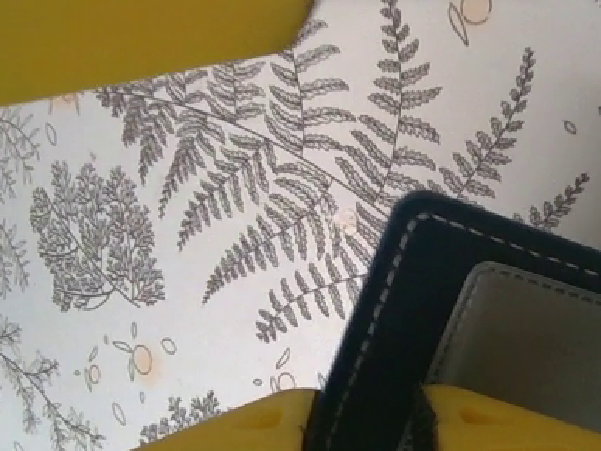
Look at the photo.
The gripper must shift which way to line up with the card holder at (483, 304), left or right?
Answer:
right
